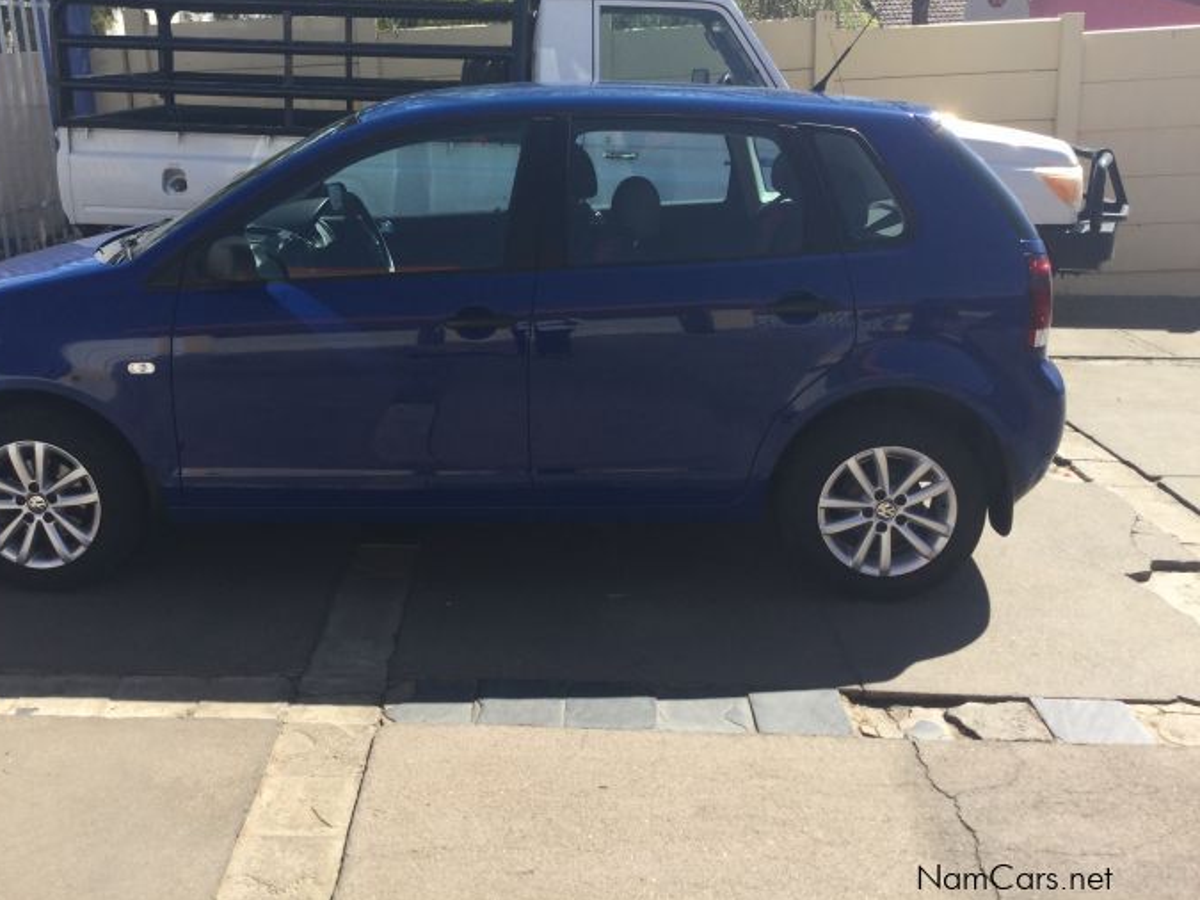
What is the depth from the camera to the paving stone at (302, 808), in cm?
374.0
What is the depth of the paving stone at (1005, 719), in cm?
419.9
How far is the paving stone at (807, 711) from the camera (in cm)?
422.7
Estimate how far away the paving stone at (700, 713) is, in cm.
422.3
